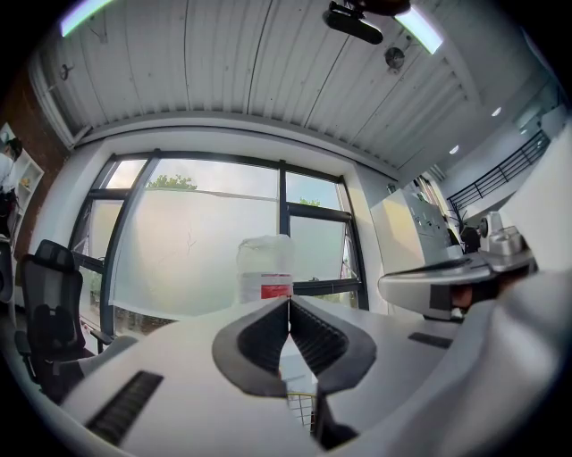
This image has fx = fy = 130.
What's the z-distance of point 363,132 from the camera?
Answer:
1430 mm
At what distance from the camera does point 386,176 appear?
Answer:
1887 mm
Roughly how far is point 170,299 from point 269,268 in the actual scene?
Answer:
1048 mm
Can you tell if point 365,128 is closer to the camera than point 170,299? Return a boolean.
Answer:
False
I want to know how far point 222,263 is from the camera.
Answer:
1073 mm
